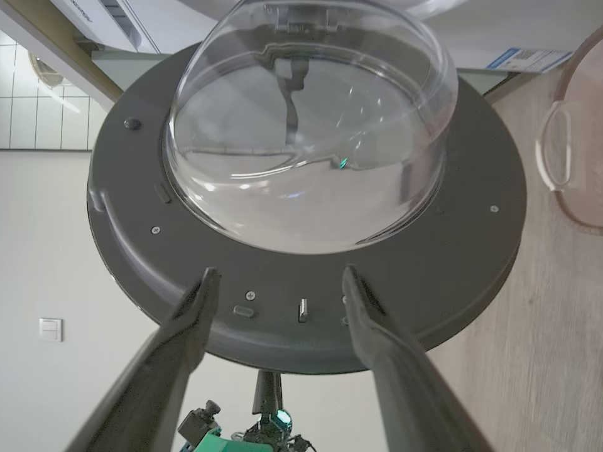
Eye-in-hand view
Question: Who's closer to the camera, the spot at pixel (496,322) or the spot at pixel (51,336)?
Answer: spot at pixel (496,322)

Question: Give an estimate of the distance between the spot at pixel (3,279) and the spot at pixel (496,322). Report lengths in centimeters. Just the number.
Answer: 179.2

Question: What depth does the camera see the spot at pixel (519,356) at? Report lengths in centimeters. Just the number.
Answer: 70.4

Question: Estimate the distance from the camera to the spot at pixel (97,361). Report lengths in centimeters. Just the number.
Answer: 119.2

